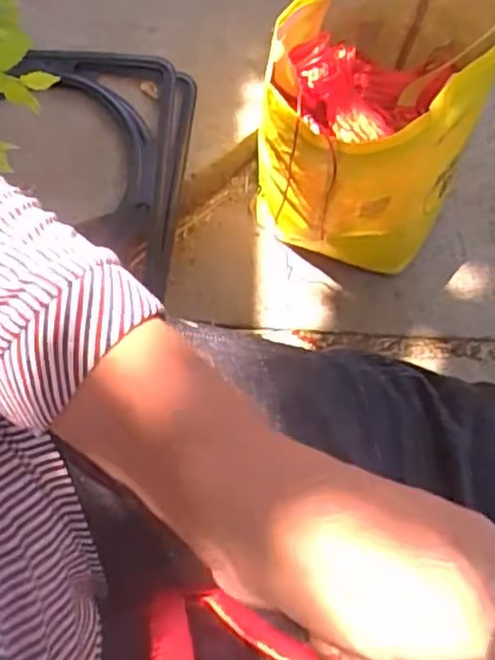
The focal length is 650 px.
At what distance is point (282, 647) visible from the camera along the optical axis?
0.381 meters

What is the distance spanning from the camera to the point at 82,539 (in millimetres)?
344

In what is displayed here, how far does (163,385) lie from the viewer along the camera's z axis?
23.4 cm

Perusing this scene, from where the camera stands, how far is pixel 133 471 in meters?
0.248

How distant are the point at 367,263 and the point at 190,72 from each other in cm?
31.3

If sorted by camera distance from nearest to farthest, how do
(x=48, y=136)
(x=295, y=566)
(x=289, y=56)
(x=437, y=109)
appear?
(x=295, y=566) < (x=437, y=109) < (x=289, y=56) < (x=48, y=136)

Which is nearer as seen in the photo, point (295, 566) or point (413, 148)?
point (295, 566)

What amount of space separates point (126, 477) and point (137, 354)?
0.049 m

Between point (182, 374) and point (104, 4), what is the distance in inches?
29.69

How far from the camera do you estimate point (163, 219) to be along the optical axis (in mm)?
716

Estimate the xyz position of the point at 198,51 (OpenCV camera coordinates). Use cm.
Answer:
(-6.0, -34.8, 77.4)

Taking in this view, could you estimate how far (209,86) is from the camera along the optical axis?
30.24 inches

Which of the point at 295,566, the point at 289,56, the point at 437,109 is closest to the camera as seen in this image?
the point at 295,566

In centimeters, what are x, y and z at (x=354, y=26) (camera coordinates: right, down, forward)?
(12.1, -34.1, 71.2)

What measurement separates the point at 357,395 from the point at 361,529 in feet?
0.695

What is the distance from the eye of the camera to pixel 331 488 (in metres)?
0.223

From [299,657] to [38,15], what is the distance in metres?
0.798

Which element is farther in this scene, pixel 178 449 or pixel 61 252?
pixel 61 252

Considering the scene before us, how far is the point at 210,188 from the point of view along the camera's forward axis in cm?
80.1

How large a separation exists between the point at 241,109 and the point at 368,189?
225mm

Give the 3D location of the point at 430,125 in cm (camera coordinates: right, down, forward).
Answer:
(15.7, -17.9, 57.2)

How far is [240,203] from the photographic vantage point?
0.815m
